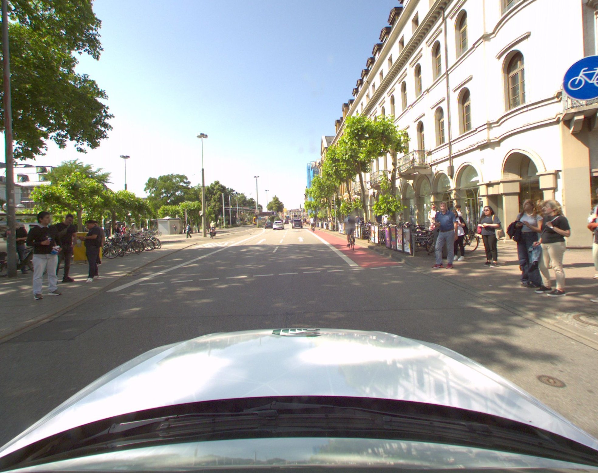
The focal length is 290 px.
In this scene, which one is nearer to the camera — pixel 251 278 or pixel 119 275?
pixel 251 278

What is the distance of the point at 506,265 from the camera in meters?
8.09

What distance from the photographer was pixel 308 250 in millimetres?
13857

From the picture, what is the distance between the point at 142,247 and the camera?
1748 centimetres

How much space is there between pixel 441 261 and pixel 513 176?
21.2ft

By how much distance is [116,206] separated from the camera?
2421 cm

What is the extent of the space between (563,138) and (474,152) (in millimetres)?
4458

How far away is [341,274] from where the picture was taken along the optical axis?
7.93 meters

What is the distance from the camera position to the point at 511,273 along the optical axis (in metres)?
7.20

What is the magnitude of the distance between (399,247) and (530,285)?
5.64 m

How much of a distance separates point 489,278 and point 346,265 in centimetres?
377

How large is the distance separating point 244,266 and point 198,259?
3.61 meters

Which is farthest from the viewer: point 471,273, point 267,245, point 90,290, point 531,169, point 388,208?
point 267,245

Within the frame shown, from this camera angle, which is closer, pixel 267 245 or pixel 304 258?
pixel 304 258

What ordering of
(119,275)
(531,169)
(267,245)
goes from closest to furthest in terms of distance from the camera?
1. (119,275)
2. (531,169)
3. (267,245)

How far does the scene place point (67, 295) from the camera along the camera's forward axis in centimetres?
637

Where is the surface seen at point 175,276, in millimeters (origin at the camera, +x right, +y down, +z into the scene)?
(-3436, 1085, 8197)

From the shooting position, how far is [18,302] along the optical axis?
587 centimetres

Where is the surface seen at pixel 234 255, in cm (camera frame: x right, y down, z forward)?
(-290, 79, 1322)

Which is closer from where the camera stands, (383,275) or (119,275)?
(383,275)

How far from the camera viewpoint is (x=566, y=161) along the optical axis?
9.98 meters

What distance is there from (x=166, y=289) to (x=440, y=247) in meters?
8.21

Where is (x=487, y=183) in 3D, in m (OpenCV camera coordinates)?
(8.51, -2.40, 13.43)
